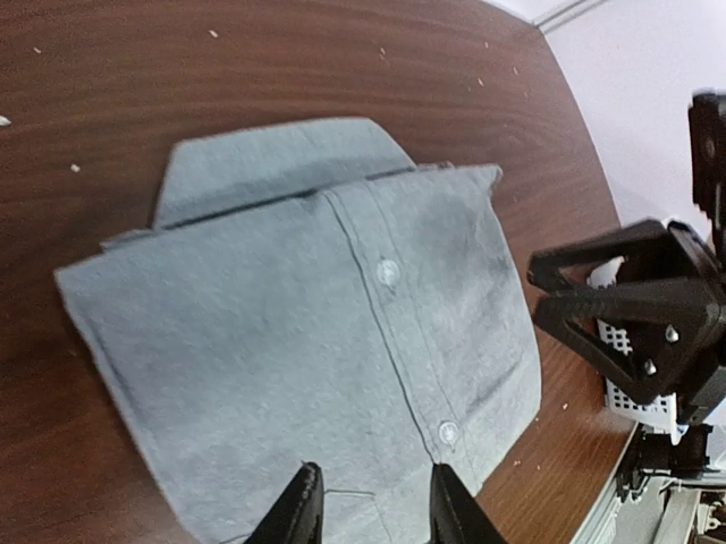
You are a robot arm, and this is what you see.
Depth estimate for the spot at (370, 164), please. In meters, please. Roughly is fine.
0.23 m
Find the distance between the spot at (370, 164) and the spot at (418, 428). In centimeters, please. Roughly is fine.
16 cm
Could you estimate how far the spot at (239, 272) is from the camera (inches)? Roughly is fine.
6 in
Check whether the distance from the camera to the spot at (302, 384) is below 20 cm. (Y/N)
Y
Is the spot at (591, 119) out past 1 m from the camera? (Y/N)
N
